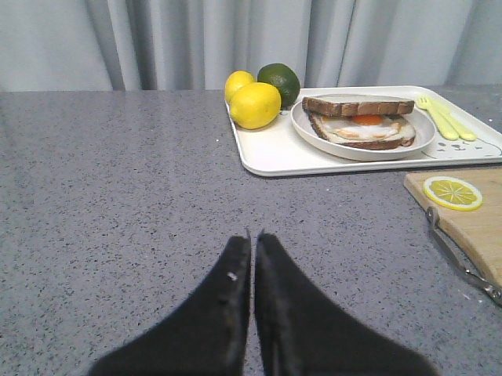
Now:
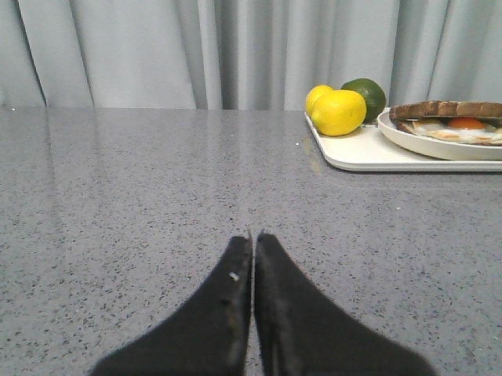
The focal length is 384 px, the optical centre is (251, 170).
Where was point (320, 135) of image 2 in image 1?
[239, 131]
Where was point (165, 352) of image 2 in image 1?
on the gripper
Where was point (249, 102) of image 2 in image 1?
[169, 81]
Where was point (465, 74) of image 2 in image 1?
[373, 52]
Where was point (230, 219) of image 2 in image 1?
[152, 249]
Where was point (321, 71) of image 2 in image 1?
[240, 51]
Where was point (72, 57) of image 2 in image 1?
out of view
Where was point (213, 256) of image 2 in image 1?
[137, 297]
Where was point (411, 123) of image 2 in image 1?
[320, 118]
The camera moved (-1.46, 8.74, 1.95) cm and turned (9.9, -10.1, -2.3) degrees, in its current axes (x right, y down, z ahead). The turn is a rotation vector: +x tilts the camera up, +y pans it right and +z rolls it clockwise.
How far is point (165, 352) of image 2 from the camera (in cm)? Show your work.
Same point in image 1: it moves with the camera, so can't triangulate
Depth ≈ 6.1 cm
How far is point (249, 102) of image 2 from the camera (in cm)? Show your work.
Same point in image 1: (169, 81)
Lens distortion: small
Corrected for the turn = (169, 81) rotated by (-9.9, 10.1, 2.3) degrees = (241, 148)
Shift in y = 148 - 102 = 46 px
Pixels from centre = 148 - 170 = -22 px
Depth = (focal length · move down - pixels from centre · move ahead) / shift = (384 · 8.74 - (-22) · 1.95) / 46 = (3356.16 - (-42.9)) / 46 = 3399.06 / 46 = 73.9 cm
